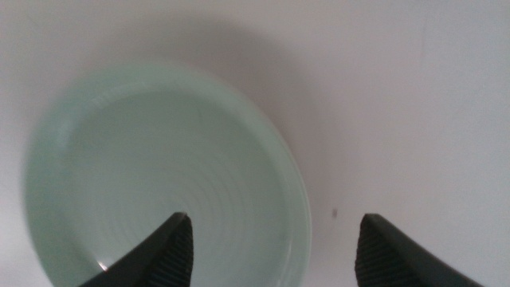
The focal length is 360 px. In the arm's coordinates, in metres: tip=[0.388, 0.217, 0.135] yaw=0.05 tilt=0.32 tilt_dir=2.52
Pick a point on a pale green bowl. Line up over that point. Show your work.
Pale green bowl: pixel (159, 175)
Going straight down, the gripper lands at: (310, 167)
Gap right in the image ≈ -0.097 m
Gap up in the image ≈ -0.009 m
Image right, in the arm's axes = (cos(yaw), sin(yaw)) = (cos(0.05), sin(0.05)) = (0.999, 0.050)
Image up, in the arm's axes = (-sin(yaw), cos(yaw)) = (-0.050, 0.999)
Move = gap right × image right + gap up × image up = -0.097 × (0.999, 0.050) + (-0.009) × (-0.050, 0.999) = (-0.096, -0.014) m
Goal = tip + move = (0.388, 0.217) + (-0.096, -0.014) = (0.292, 0.203) m
Length of the move = √((-0.096)² + (-0.014)²) = 0.097 m
Lined up before the move (within 0.02 m)? 0.097 ≥ 0.02, so no
